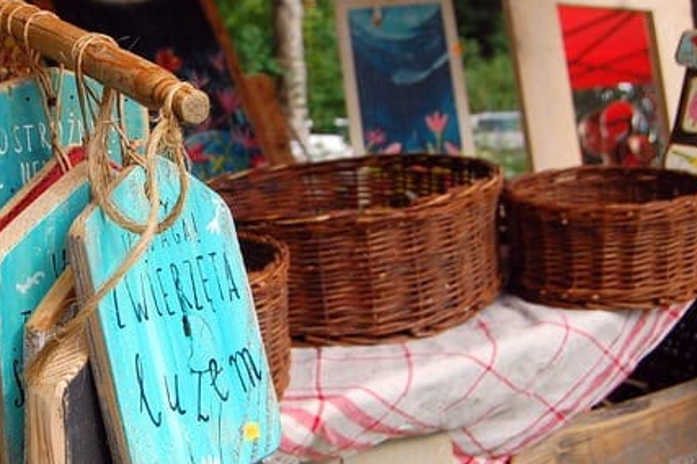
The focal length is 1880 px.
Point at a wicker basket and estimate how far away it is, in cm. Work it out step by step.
Location: (377, 242)
Opposite edges: (237, 223), (495, 255)
Apparent size = √((495 − 237)² + (255 − 223)²) = 260 px
Physical size ≈ 32.9 cm
Depth = focal length × physical size / apparent size = 1880 × 32.9 / 260 = 237.9 cm
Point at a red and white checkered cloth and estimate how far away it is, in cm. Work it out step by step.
Location: (466, 383)
Opposite edges: (283, 422), (681, 314)
Apparent size = √((681 − 283)² + (422 − 314)²) = 412 px
Physical size ≈ 51.9 cm
Depth = focal length × physical size / apparent size = 1880 × 51.9 / 412 = 236.8 cm
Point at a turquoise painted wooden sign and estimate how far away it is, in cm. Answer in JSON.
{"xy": [177, 342], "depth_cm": 161.6}
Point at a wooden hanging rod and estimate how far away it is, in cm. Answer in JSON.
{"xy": [38, 28], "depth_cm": 169.9}
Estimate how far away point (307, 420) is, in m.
2.222
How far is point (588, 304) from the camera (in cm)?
246.1
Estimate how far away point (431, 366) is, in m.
2.314
